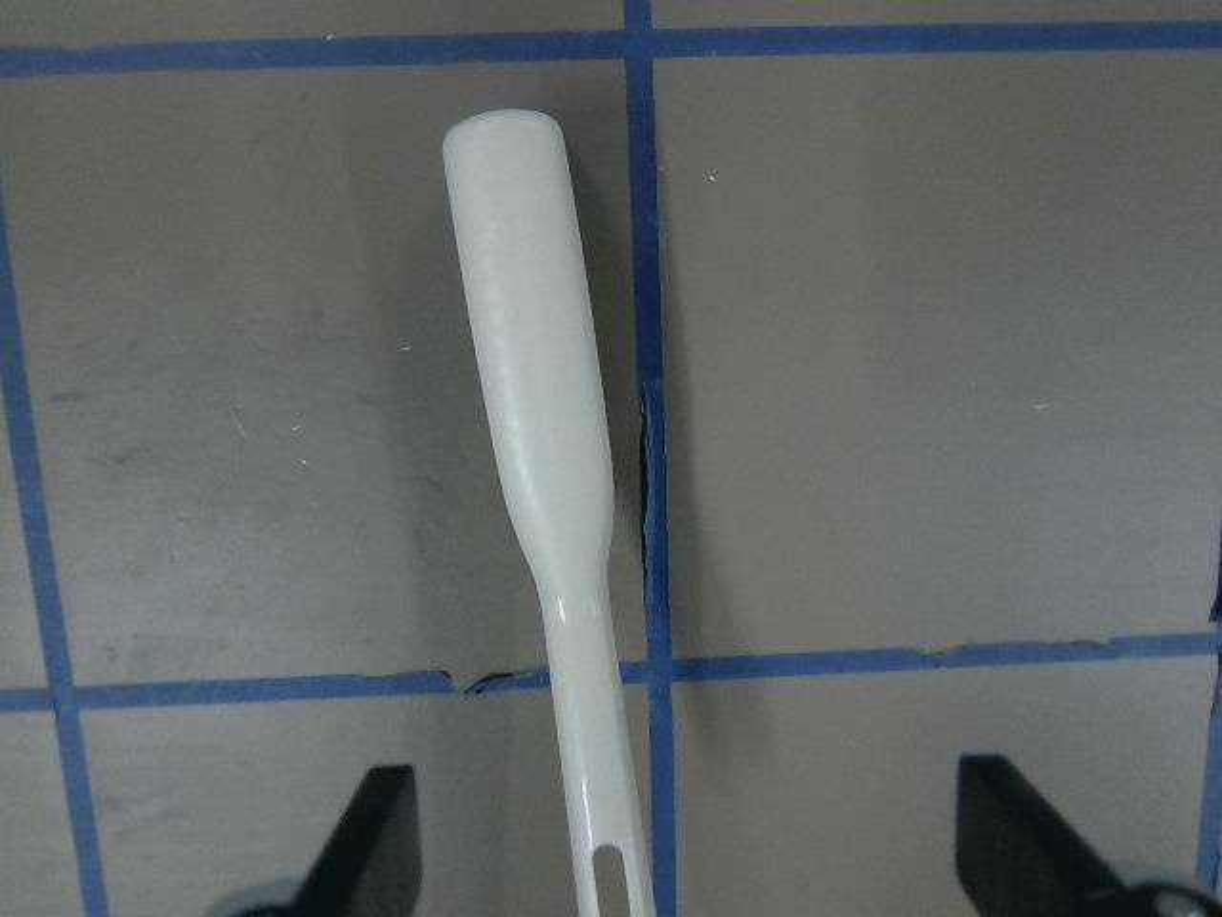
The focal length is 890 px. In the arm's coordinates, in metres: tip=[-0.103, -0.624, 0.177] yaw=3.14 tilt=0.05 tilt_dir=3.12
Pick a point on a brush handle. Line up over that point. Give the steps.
Brush handle: pixel (506, 167)
Going straight down, the gripper lands at: (626, 558)
Gap right in the picture ≈ -0.036 m
Gap up in the picture ≈ 0.137 m
Picture right, in the arm's axes = (cos(yaw), sin(yaw)) = (cos(3.14), sin(3.14)) = (-1.000, 0.002)
Picture up, in the arm's axes = (-sin(yaw), cos(yaw)) = (-0.002, -1.000)
Move = gap right × picture right + gap up × picture up = -0.036 × (-1.000, 0.002) + 0.137 × (-0.002, -1.000) = (0.036, -0.137) m
Target = tip + move = (-0.103, -0.624) + (0.036, -0.137) = (-0.067, -0.761) m
Length of the move = √(0.036² + (-0.137)²) = 0.142 m
Lined up to begin with (within 0.02 m)? 0.142 ≥ 0.02, so no
